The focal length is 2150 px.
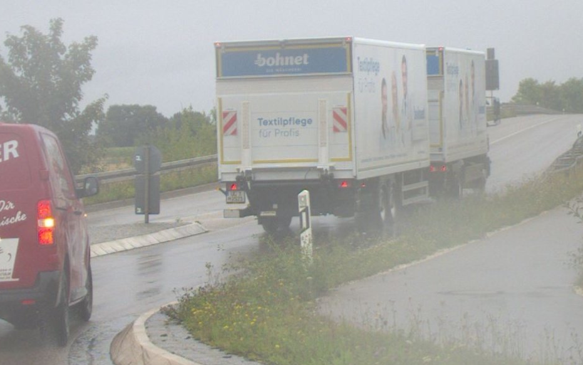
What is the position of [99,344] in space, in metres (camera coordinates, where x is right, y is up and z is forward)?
(-1.62, -1.36, 18.07)

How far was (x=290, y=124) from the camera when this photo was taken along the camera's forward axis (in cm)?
3796

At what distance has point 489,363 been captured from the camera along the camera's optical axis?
11.6 m

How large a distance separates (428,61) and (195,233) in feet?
21.5

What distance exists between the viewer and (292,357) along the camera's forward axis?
14.2 metres

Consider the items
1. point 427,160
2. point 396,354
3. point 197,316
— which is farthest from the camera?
point 427,160

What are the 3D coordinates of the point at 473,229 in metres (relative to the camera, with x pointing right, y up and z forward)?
(2.78, -0.72, 32.81)

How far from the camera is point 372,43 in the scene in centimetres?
3780

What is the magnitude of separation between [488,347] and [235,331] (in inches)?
175

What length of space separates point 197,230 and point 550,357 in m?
28.4

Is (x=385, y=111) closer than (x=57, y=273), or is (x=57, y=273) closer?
(x=57, y=273)

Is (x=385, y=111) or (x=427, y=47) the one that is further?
(x=427, y=47)

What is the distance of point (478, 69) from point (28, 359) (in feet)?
107

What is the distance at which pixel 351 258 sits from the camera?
21566 millimetres

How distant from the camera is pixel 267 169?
38.0m

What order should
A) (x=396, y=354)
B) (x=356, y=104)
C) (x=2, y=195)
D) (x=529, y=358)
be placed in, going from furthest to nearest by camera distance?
(x=356, y=104) → (x=2, y=195) → (x=396, y=354) → (x=529, y=358)

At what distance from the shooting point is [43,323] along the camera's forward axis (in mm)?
17747

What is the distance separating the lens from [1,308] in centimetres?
1741

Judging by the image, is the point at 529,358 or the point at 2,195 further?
the point at 2,195

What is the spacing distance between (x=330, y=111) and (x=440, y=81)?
696 cm

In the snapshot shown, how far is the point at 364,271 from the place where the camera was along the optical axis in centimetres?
2181

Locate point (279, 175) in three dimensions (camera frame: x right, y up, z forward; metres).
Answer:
(-0.21, 0.11, 38.00)

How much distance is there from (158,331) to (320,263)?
362cm
